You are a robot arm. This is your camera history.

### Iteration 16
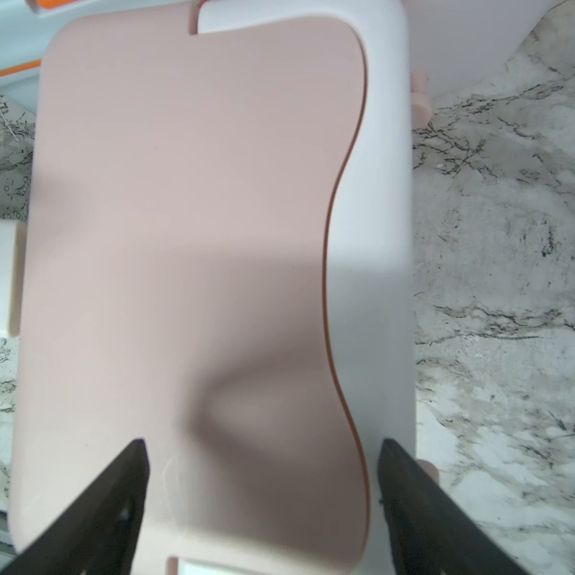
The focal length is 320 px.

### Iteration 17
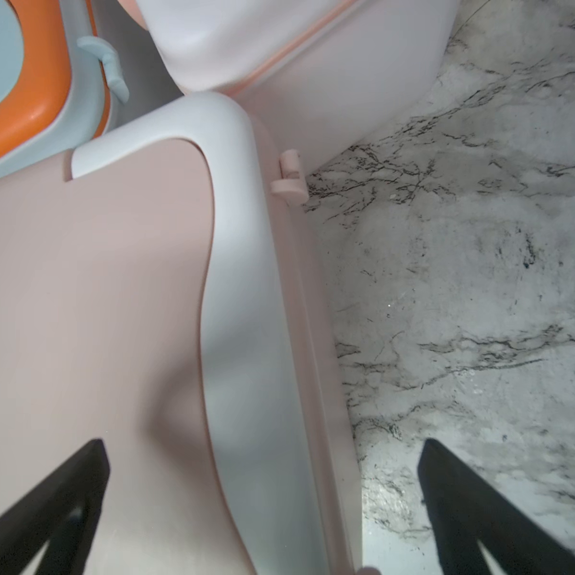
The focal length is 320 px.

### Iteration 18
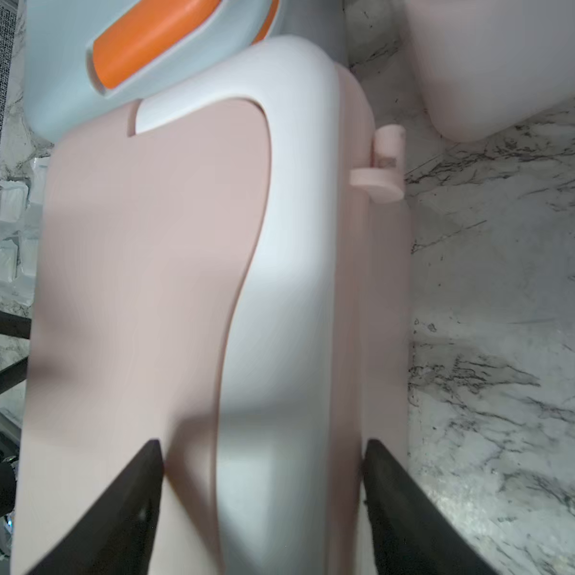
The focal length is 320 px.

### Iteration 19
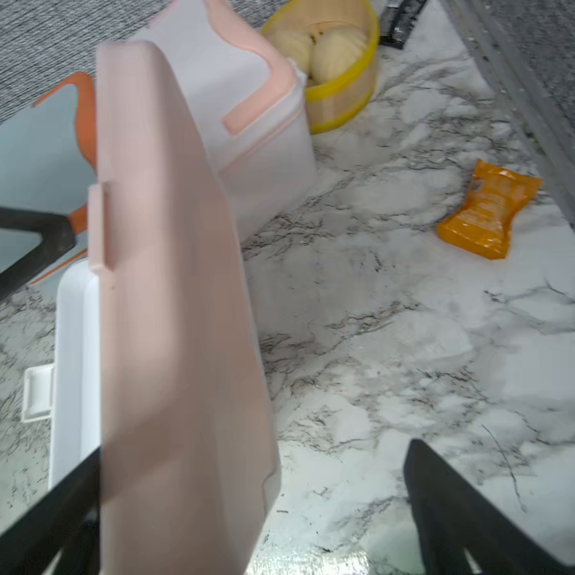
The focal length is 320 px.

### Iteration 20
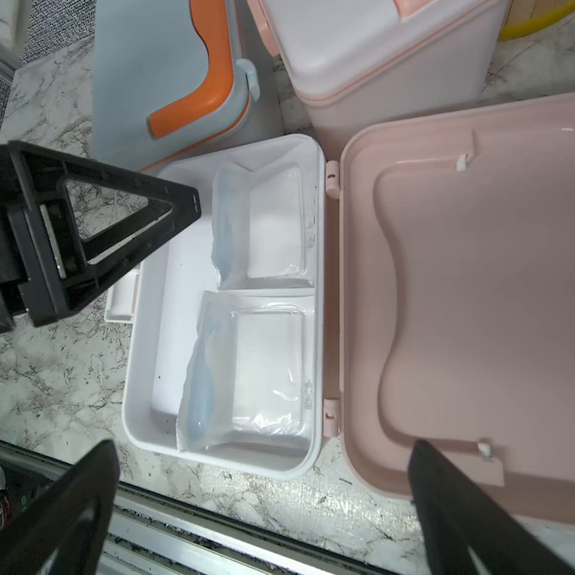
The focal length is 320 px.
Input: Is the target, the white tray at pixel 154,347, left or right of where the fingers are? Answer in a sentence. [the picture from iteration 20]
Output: Relative to my fingers, the white tray at pixel 154,347 is on my left.
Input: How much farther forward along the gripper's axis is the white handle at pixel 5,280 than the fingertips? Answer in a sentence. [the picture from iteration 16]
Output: Along the gripper's pointing direction, the white handle at pixel 5,280 lies ahead of the fingertips by 5.9 centimeters.
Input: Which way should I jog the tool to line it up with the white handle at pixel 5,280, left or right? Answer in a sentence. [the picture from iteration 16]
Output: Measured against the claw, the white handle at pixel 5,280 lies left.
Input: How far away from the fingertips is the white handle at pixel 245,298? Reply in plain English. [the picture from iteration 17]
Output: Straight-line range from the fingertips to the white handle at pixel 245,298: 4.6 centimeters.
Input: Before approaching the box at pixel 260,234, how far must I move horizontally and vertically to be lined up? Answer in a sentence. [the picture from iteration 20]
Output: To center the box at pixel 260,234 on the tool axis, the gripper moves 0.5 centimeters to the left and 0.3 centimeters up.
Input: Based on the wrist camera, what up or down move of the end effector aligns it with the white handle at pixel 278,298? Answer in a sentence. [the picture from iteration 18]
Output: In the wrist camera image, the vertical offset of the white handle at pixel 278,298 from the gripper's pointing line is 4.4 centimeters up.
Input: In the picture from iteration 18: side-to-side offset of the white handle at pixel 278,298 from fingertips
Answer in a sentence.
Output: Taken left-right from the claw, the white handle at pixel 278,298 is located 0.3 centimeters to the right.
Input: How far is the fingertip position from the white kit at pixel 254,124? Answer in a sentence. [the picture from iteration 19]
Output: From the end effector fingertips to the white kit at pixel 254,124 it is 26.1 centimeters.
